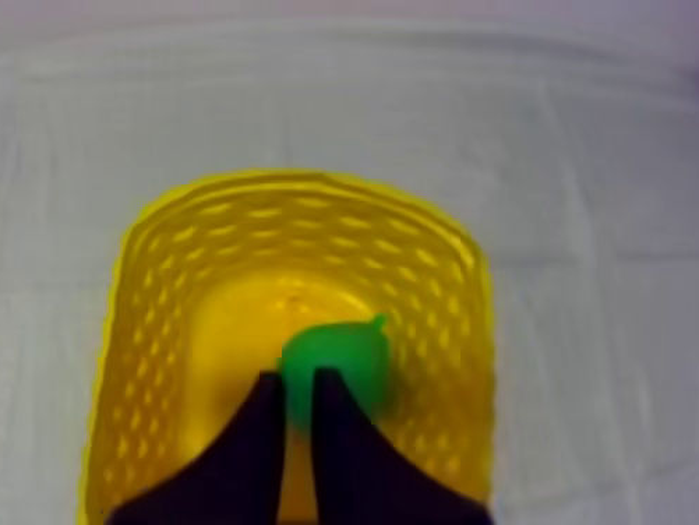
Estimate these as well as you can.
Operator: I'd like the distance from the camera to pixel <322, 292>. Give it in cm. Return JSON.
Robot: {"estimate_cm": 34.4}
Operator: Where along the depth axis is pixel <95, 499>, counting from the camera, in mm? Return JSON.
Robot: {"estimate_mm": 194}
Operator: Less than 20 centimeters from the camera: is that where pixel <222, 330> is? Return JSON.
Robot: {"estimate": false}
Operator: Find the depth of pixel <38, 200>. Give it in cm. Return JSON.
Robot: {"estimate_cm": 34.3}
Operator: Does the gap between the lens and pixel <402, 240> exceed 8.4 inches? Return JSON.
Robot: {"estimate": true}
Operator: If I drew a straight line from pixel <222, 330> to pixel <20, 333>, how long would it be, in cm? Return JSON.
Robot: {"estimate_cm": 13.8}
